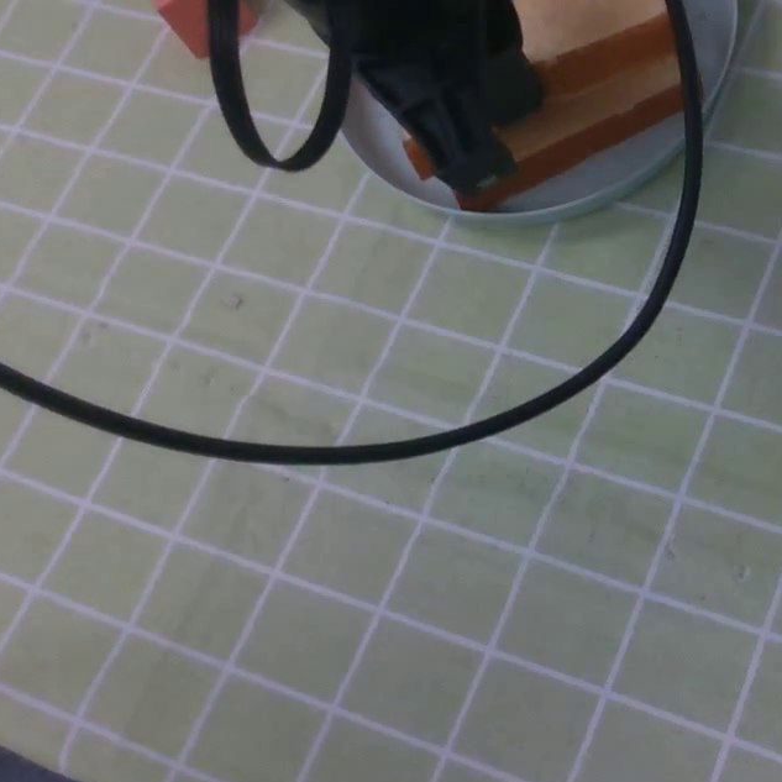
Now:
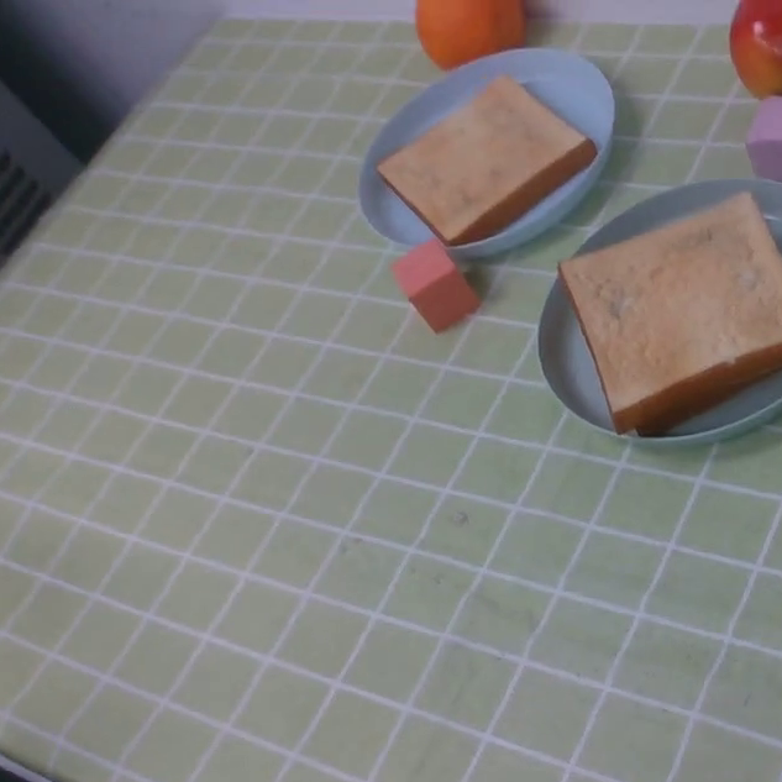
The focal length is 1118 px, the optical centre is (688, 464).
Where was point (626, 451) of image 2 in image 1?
[446, 227]
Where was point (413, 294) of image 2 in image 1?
[164, 5]
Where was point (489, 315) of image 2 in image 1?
[267, 38]
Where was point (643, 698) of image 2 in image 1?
[466, 531]
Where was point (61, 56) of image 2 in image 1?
out of view
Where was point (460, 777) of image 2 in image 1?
[244, 620]
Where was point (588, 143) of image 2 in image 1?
out of view
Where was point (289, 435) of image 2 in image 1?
[9, 184]
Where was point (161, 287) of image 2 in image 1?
out of view
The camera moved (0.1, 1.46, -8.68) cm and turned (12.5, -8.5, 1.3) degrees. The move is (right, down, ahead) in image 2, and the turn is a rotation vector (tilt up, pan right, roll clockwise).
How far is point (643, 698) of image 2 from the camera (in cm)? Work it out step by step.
In image 1: (466, 531)
Lens distortion: small
With the camera's turn undone = (466, 531) rotated by (-12.5, 8.5, -1.3) degrees = (635, 783)
Parallax in y = 783 - 698 = 85 px
Pixels from centre = 783 - 464 = 319 px
Depth = (focal length * move down - pixels from centre * move ahead) / parallax = (1118 * 1.46 - 319 * (-8.68)) / 85 = (1632.28 - (-2768.92)) / 85 = 4401.2 / 85 = 51.8 cm
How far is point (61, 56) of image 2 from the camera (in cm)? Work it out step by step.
In image 1: out of view, so can't triangulate
Estimated depth ~ 117.4 cm
